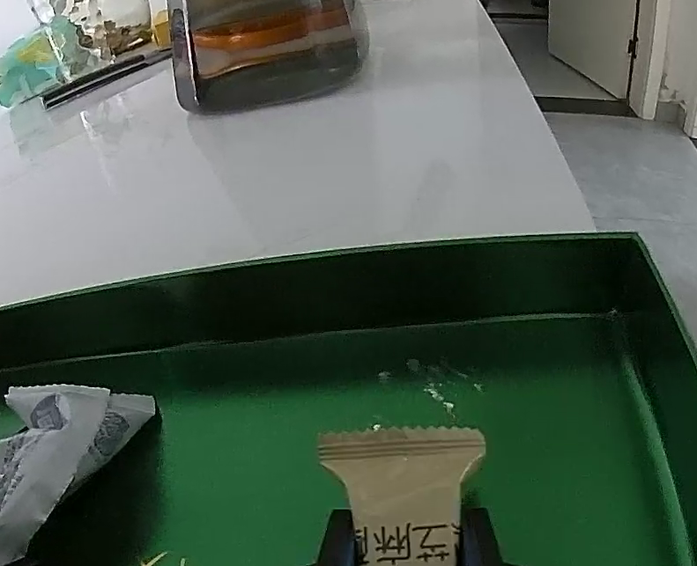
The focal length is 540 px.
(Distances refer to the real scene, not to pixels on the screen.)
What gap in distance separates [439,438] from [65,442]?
0.10 m

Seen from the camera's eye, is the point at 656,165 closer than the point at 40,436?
No

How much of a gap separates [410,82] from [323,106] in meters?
0.06

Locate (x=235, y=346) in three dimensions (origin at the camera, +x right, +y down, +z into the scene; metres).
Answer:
(-0.038, 0.020, 0.178)

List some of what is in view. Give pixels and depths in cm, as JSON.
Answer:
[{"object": "small beige candy packet", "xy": [402, 501], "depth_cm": 10.6}, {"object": "white desk", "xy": [248, 193], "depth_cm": 26.6}]

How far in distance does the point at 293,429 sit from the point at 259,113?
0.25 m

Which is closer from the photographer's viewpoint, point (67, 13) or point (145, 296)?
point (145, 296)

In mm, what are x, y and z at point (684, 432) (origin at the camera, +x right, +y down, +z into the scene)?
(84, 35, 113)

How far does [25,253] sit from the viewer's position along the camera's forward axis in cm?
27.5

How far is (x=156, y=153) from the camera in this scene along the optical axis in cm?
32.8

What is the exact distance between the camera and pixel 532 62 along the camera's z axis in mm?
2401

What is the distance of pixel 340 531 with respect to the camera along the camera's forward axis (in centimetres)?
10.1

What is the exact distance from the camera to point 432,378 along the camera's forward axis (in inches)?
6.17

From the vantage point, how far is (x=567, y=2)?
2.18 m

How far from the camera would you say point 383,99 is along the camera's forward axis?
0.33m

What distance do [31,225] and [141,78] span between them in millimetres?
240

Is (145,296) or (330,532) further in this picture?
(145,296)

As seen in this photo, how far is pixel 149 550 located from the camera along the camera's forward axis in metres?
0.13
